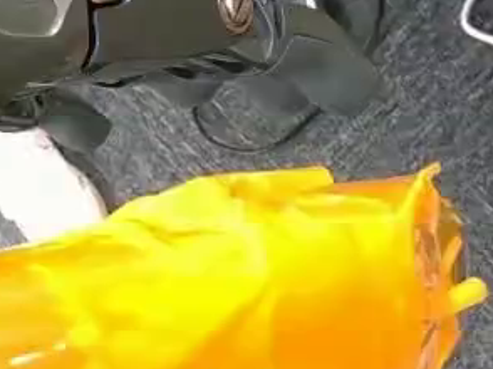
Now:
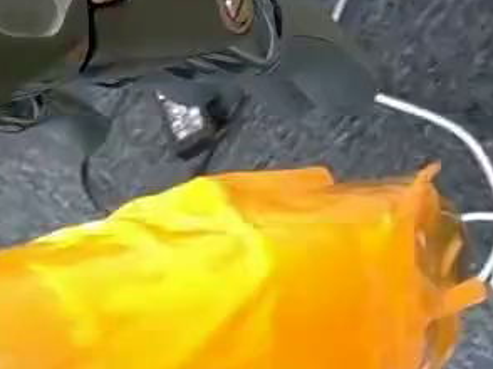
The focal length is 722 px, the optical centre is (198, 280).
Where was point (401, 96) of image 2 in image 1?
out of view
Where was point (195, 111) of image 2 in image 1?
hidden
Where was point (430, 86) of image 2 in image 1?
out of view
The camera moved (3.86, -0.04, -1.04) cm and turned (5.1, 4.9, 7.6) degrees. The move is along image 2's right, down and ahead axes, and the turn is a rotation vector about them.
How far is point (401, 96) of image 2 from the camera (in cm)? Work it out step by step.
Match in image 1: out of view, so can't triangulate
Depth by eye ≈ 70.4 cm
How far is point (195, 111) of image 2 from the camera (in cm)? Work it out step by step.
Match in image 1: hidden, so can't triangulate
Depth by eye ≈ 77.2 cm
